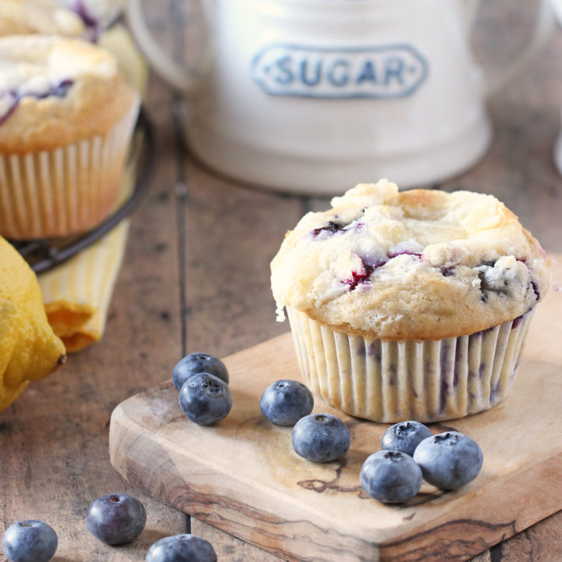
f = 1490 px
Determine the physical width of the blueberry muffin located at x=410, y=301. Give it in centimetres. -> about 7.2 centimetres
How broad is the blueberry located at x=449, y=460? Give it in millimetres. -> about 17 millimetres
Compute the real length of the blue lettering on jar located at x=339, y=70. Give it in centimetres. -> about 6.4 centimetres
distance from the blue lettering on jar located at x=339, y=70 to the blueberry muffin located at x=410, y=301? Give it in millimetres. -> about 166 millimetres
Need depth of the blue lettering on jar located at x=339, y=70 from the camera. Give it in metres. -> about 0.533 metres
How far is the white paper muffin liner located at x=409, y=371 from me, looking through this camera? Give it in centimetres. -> about 39.9 centimetres
